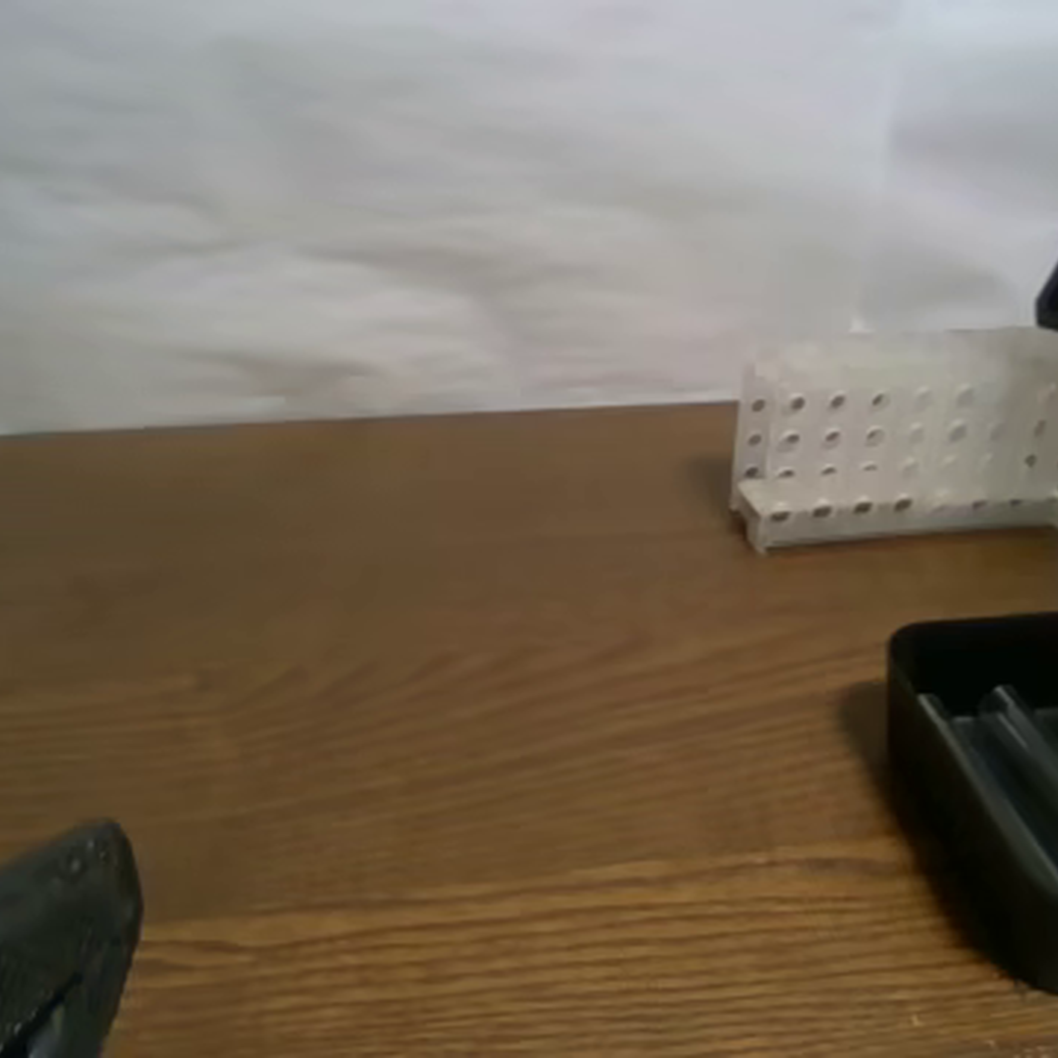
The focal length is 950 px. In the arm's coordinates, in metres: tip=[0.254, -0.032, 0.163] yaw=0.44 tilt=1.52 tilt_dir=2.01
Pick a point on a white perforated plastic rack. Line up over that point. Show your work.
White perforated plastic rack: at (912, 436)
Spot straight below the gripper: below the image
Error right in the image ≈ 0.150 m
Error up in the image ≈ 0.375 m
Image right, in the arm's axes = (cos(yaw), sin(yaw)) = (cos(0.44), sin(0.44)) = (0.905, 0.426)
Image up, in the arm's axes = (-sin(yaw), cos(yaw)) = (-0.426, 0.905)
Move = error right × image right + error up × image up = 0.150 × (0.905, 0.426) + 0.375 × (-0.426, 0.905) = (-0.024, 0.403) m
Target = tip + move = (0.254, -0.032) + (-0.024, 0.403) = (0.230, 0.371) m
Distance to move = √((-0.024)² + 0.403²) = 0.404 m
Already lined up (within 0.02 m)? 0.404 ≥ 0.02, so no
